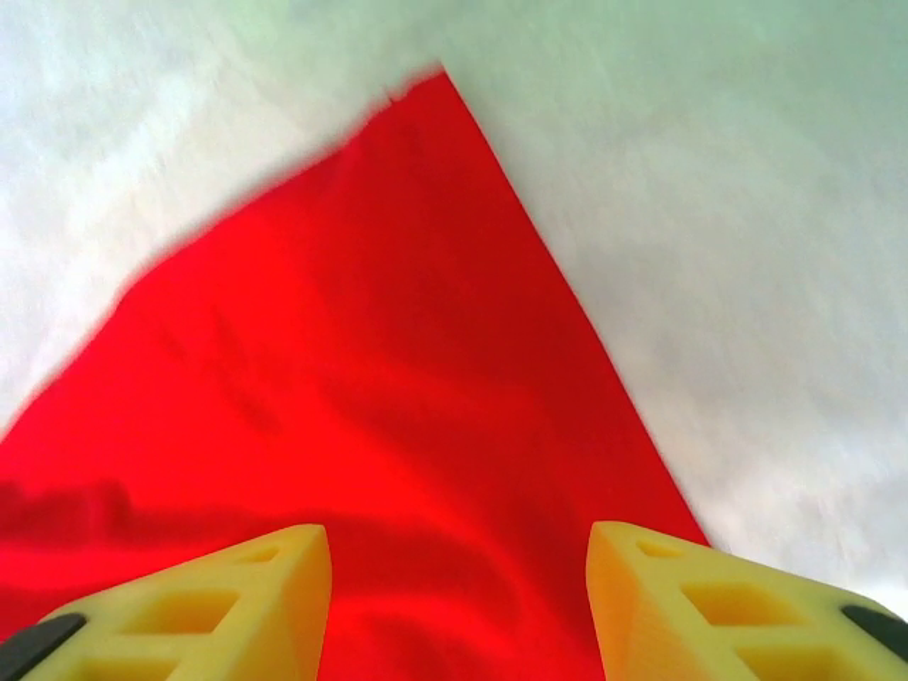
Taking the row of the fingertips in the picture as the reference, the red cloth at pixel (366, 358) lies above it.
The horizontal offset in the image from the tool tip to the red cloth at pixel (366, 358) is 2 cm to the left.
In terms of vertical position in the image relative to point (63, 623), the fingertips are further up.
